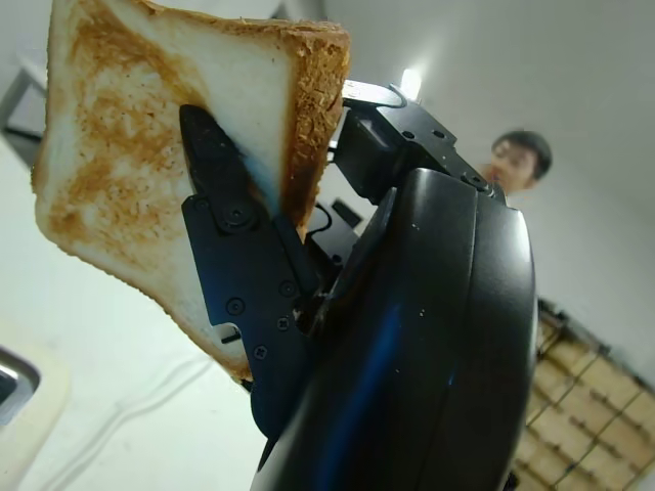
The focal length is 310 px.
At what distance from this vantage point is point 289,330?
0.069 metres

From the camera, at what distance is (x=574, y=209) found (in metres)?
2.604

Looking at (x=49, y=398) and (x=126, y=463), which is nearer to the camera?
(x=49, y=398)

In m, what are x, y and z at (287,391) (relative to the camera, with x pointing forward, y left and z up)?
(0.066, 0.006, -0.032)

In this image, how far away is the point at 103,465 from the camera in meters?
0.296

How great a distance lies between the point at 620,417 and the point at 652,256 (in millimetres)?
1315

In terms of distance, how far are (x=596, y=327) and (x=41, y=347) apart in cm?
351.2

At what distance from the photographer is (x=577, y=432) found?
2266 mm

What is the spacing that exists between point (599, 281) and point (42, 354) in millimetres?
3505

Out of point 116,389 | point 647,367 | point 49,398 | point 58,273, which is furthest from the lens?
point 647,367

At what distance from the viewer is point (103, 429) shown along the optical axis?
324 mm

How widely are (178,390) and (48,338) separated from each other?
0.174 m

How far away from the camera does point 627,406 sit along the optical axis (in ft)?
7.345

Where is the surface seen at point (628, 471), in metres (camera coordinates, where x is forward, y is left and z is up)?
(2.135, -2.336, -1.726)

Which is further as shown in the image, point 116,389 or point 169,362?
point 169,362

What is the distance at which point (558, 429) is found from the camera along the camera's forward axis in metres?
2.302

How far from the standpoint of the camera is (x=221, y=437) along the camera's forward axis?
0.424 m

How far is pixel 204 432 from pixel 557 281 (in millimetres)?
3155

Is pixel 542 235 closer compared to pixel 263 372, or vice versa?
pixel 263 372

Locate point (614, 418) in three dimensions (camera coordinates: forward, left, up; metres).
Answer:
(2.221, -2.248, -1.347)

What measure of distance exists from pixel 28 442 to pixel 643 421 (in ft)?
11.512

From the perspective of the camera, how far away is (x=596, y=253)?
2562 millimetres

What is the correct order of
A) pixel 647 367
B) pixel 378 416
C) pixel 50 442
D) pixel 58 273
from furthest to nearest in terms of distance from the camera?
pixel 647 367, pixel 58 273, pixel 50 442, pixel 378 416
